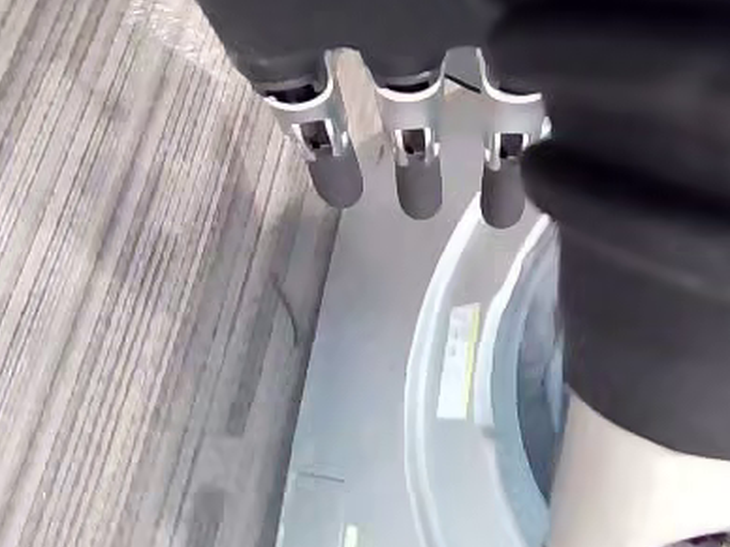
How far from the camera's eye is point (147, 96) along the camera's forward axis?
1.884 feet

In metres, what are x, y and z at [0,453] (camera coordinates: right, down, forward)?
(-0.267, 0.136, 0.466)

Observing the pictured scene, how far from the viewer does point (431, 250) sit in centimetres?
47.3

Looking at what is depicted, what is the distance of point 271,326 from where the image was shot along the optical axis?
60.2 cm

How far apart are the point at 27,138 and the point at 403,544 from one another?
1.436ft

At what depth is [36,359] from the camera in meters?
0.489

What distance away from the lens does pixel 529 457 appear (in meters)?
0.355

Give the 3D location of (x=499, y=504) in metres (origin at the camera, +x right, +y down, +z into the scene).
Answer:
(0.086, 0.148, 0.351)

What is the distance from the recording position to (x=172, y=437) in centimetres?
53.1

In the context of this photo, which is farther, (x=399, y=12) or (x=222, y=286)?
(x=222, y=286)

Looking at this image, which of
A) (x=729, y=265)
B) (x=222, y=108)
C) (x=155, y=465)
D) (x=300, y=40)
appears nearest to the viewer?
(x=729, y=265)

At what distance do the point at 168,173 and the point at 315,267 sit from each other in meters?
0.169

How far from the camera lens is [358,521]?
0.452 meters

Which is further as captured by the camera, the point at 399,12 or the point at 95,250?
the point at 95,250

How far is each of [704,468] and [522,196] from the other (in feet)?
0.306

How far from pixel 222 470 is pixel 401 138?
1.533ft

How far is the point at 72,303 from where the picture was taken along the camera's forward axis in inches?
20.03

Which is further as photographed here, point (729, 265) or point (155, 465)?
point (155, 465)

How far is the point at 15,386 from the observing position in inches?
18.85

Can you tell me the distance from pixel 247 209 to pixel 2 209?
19.8cm

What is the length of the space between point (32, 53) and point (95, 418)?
30.5 centimetres

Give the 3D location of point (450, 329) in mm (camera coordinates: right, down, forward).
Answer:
(66, 43, 429)

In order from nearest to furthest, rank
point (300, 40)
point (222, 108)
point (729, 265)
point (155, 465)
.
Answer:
point (729, 265), point (300, 40), point (155, 465), point (222, 108)
